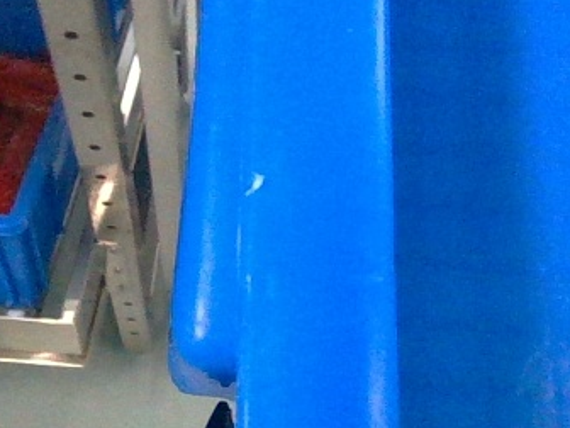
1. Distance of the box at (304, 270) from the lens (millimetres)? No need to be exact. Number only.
67
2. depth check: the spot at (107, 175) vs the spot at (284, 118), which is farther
spot at (107, 175)
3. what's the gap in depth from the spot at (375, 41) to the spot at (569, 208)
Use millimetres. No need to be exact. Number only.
173
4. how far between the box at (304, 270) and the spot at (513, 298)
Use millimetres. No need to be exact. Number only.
186
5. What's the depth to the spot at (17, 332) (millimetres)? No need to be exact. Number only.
809
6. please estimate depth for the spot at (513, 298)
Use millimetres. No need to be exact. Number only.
236
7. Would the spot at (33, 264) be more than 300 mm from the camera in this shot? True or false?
true
